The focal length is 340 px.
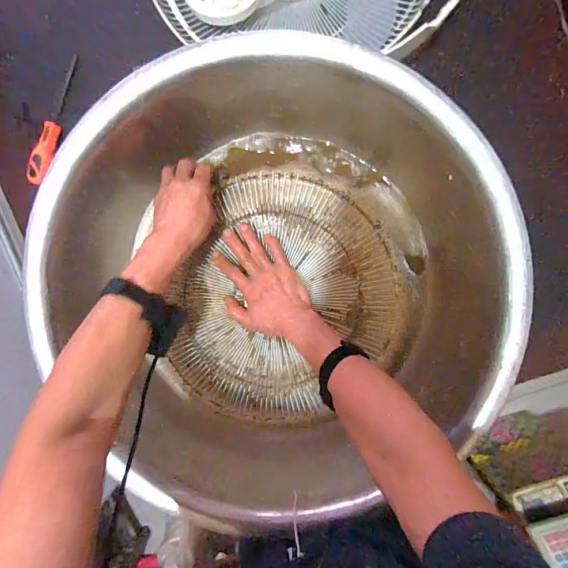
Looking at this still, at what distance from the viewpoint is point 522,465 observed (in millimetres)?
1087

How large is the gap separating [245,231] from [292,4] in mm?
360

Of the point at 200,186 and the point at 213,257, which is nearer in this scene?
the point at 200,186

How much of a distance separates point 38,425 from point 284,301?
0.313 metres

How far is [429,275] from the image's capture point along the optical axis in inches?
21.19

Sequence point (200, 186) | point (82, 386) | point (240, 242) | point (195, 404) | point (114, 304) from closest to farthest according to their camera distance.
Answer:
point (82, 386) < point (114, 304) < point (200, 186) < point (240, 242) < point (195, 404)

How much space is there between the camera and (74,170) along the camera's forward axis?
0.427m

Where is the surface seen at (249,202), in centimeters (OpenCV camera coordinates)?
(-5.5, -12.8, 53.3)

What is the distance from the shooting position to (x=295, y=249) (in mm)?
533

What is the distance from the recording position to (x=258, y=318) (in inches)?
19.95

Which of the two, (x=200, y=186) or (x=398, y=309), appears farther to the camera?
(x=398, y=309)

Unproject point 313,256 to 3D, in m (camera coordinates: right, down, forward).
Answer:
(0.047, -0.044, 0.533)

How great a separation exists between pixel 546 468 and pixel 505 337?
0.971 metres

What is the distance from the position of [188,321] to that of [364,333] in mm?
282

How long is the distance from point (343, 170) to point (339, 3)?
25.0 cm

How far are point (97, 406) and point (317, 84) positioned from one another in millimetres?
500

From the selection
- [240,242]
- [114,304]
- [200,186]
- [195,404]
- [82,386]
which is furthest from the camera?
[195,404]

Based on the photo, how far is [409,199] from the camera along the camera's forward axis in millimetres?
537

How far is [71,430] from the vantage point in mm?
304

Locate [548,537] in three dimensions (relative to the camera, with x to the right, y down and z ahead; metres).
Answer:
(0.620, 0.595, 0.798)

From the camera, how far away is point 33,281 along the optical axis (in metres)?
0.437

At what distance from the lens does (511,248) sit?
1.346 ft

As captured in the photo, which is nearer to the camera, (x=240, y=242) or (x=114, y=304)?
(x=114, y=304)
